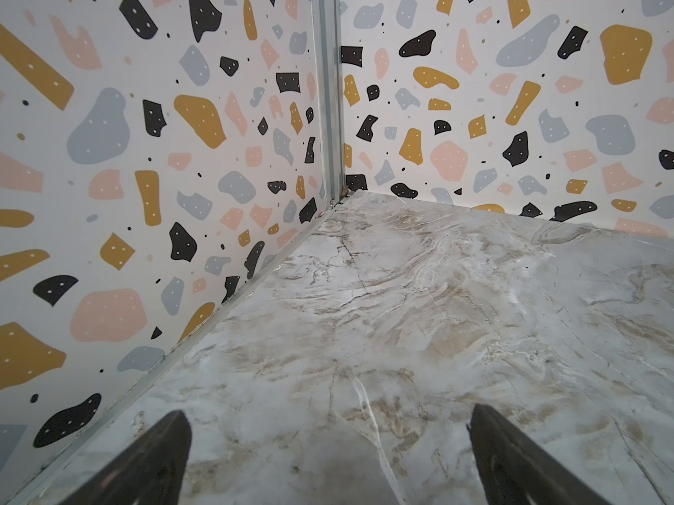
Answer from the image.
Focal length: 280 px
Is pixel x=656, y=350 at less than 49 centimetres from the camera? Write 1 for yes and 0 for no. 1
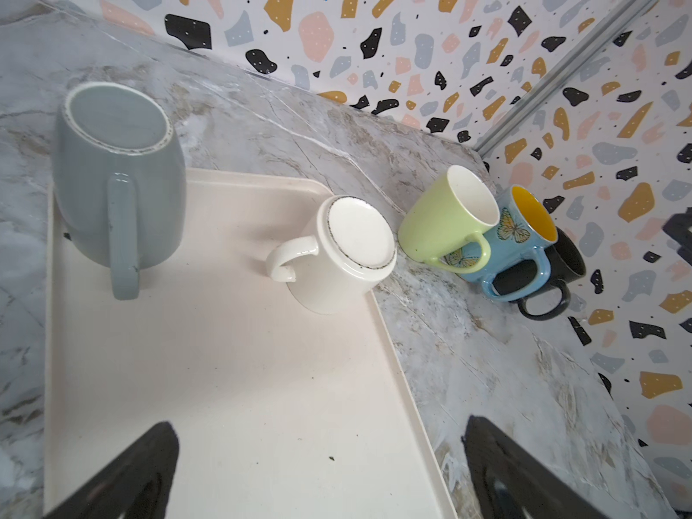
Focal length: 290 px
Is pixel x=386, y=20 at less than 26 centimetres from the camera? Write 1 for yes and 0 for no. 0
